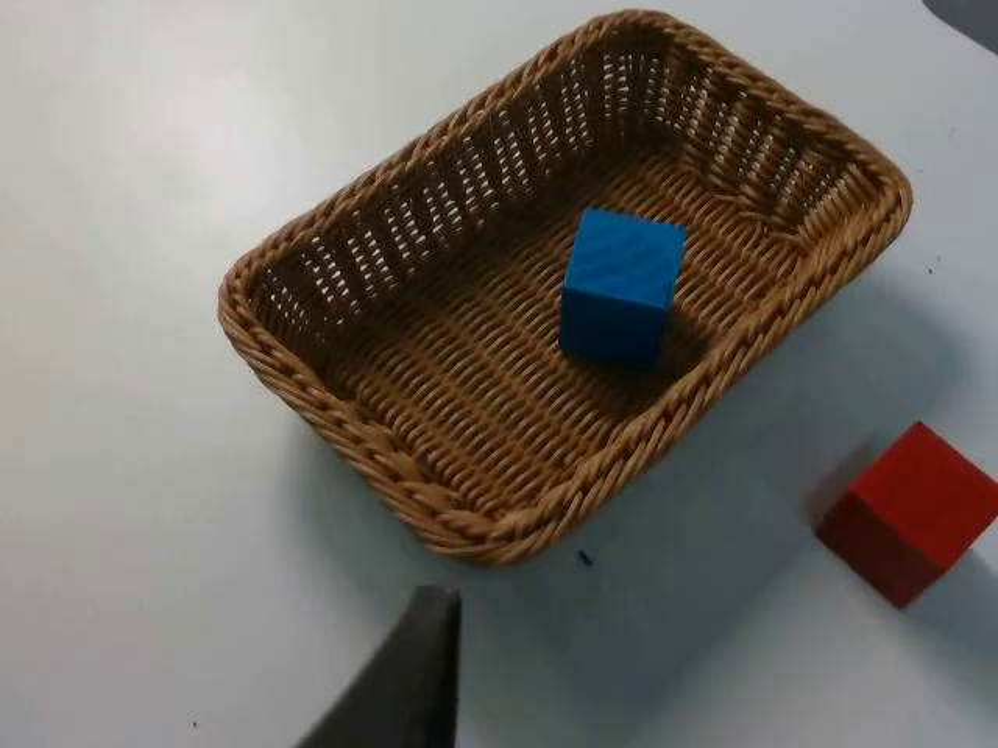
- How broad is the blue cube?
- For the blue cube, the width is 0.049 m.
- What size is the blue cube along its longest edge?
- The actual length of the blue cube is close to 0.069 m.
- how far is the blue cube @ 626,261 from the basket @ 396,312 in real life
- In the real scene, the basket @ 396,312 and the blue cube @ 626,261 are separated by 0.122 m, point to point.
